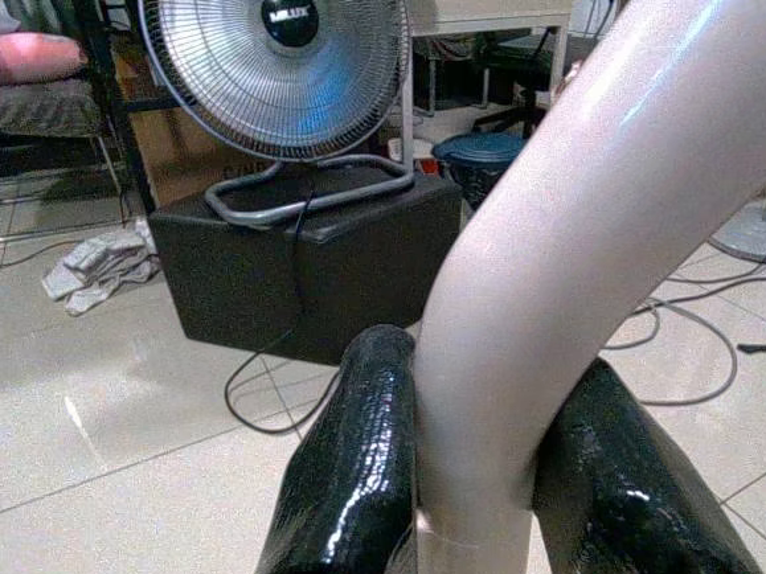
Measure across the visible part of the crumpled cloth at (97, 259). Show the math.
Physical span: about 13.6 cm
Edge pixels: (87, 239), (114, 291)
Span in the image = sqrt((114 - 87)^2 + (291 - 239)^2) = 59 px
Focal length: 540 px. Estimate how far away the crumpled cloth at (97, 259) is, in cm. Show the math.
Distance from the camera = focal length * physical span / span in the image = 540 * 13.6 / 59 = 124.5 cm
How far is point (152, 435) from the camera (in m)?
0.890
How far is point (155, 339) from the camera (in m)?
1.090
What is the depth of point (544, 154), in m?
0.060
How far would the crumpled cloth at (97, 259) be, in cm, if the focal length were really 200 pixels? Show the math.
Distance from the camera = focal length * physical span / span in the image = 200 * 13.6 / 59 = 46.1 cm
